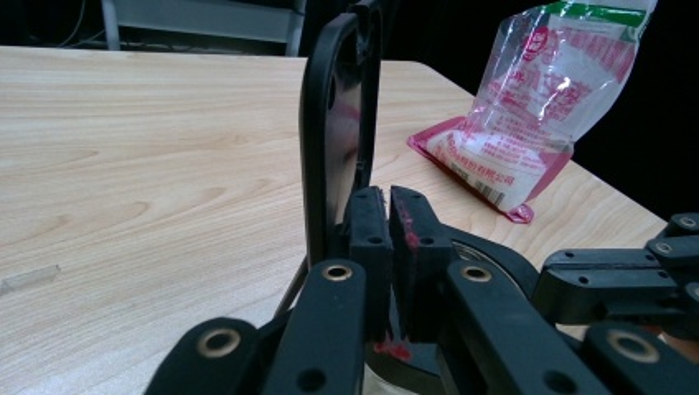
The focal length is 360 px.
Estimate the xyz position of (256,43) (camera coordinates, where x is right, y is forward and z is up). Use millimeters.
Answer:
(-425, 1616, 702)

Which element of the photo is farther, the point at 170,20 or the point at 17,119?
the point at 170,20

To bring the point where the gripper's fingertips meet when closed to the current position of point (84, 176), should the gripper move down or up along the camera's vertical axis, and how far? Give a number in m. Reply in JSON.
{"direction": "up", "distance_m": 0.021}

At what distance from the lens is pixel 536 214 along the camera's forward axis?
355 mm

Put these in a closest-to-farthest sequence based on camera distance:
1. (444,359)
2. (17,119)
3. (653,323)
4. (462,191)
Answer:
(444,359), (653,323), (17,119), (462,191)

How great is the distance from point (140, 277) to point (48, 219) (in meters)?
0.067

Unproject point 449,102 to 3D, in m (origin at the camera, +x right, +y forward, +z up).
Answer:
(0.148, 0.532, 0.142)

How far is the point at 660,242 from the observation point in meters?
0.133

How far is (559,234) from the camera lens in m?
0.339

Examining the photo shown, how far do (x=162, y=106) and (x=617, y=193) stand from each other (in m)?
0.528

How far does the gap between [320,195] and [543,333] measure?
0.051 m

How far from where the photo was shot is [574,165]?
48.3 centimetres

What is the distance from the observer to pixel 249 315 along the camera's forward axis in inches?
7.57

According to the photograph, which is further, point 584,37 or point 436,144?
point 436,144

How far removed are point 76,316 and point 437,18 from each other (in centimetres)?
141.6

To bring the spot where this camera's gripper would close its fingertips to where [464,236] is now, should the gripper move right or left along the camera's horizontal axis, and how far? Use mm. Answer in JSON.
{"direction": "right", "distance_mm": 42}

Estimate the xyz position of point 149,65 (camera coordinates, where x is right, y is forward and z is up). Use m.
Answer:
(-0.206, 0.365, 0.137)

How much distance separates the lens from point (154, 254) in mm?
203

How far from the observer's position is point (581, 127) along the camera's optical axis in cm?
28.6

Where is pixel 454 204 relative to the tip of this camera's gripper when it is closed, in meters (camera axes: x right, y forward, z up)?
(0.086, 0.214, 0.001)

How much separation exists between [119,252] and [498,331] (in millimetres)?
209

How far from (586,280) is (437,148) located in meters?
0.247

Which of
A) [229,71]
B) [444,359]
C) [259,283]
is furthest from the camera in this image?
[229,71]

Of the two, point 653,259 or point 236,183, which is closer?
point 653,259

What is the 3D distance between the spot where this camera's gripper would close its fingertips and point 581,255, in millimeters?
78

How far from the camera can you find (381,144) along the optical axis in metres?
0.377

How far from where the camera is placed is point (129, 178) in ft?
0.792
